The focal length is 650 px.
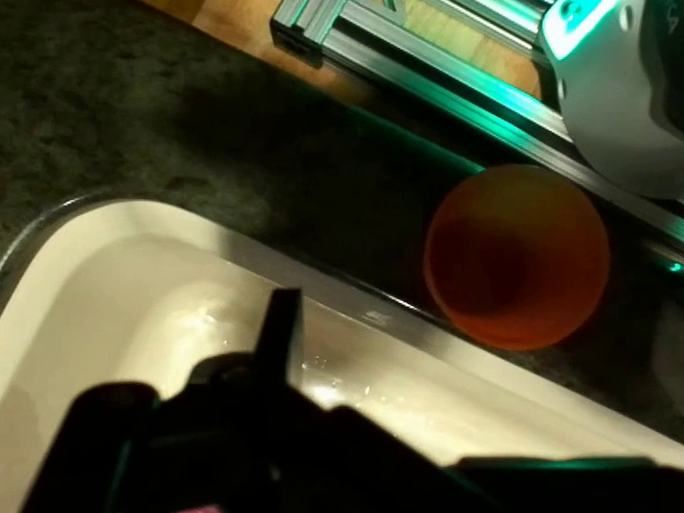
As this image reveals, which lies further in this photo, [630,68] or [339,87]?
[339,87]

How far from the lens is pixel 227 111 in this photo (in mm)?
353

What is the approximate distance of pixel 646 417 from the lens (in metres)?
0.355

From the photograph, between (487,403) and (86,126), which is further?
(487,403)

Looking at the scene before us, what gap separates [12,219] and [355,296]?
0.187 m

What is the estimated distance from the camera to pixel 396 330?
367mm

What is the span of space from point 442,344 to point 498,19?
0.220 m

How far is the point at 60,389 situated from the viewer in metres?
0.451

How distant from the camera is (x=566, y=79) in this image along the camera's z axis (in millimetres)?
401

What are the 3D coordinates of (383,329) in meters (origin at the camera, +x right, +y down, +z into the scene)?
(0.023, 0.041, 0.372)

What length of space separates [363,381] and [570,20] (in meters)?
0.325

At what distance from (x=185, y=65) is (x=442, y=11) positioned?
0.186 meters

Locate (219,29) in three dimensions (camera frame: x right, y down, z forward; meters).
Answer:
(-0.085, -0.157, 0.452)

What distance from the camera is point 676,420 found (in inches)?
14.07

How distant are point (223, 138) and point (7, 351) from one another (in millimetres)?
173

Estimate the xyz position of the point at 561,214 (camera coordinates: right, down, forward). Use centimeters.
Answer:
(9.7, -1.9, 28.9)

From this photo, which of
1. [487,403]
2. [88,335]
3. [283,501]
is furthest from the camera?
[487,403]

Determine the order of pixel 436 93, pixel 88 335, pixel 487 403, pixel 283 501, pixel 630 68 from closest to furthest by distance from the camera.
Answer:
pixel 283 501
pixel 630 68
pixel 436 93
pixel 88 335
pixel 487 403

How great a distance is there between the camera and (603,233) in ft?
0.870

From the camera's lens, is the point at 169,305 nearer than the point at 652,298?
No

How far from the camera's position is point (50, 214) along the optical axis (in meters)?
0.351

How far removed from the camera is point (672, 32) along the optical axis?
29.7cm

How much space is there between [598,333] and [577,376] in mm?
26
